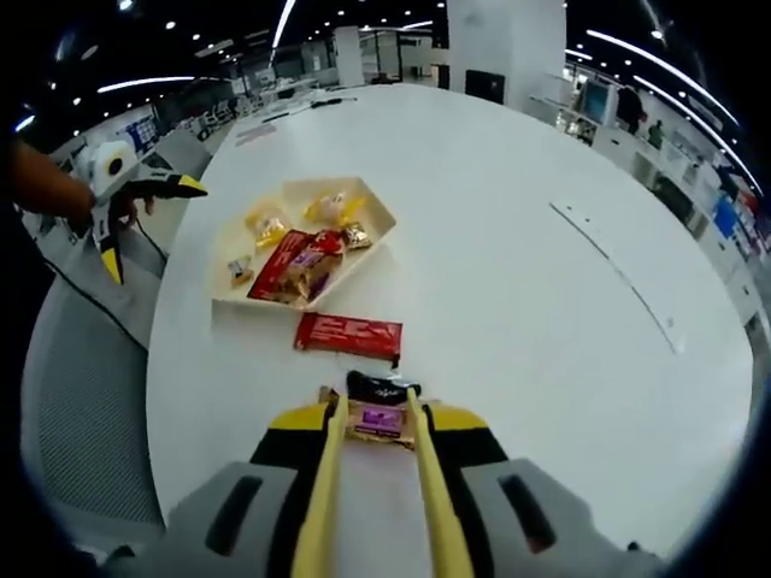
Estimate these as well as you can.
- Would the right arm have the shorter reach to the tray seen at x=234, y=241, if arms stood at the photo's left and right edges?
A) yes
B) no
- B
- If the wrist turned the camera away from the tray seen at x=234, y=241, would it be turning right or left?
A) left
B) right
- B
